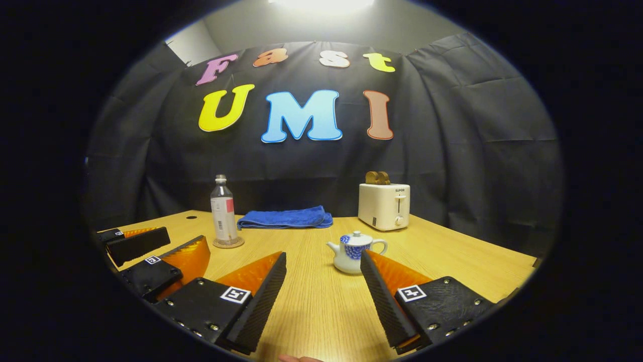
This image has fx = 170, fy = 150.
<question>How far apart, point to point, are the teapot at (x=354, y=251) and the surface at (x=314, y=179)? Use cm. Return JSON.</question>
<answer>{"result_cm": 46.4}</answer>
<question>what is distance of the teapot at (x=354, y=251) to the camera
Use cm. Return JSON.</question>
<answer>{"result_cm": 25.0}</answer>
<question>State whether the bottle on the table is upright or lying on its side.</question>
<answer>The bottle is standing upright.</answer>
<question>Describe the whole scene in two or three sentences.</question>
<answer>A light wooden table holds a bottle, a blue cloth, a small white and blue teapot and a white toaster, with black and orange gripper jaws in the foreground. Behind it hangs a dark cloth backdrop with colourful letters spelling "Fast UMI".</answer>
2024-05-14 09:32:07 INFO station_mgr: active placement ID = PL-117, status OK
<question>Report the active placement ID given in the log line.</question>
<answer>The active placement ID is PL-117.</answer>
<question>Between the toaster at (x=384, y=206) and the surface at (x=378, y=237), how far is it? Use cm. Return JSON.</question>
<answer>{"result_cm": 11.2}</answer>
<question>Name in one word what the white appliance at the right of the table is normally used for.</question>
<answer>Toasting</answer>
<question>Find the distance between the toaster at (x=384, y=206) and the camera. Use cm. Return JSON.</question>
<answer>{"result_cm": 47.4}</answer>
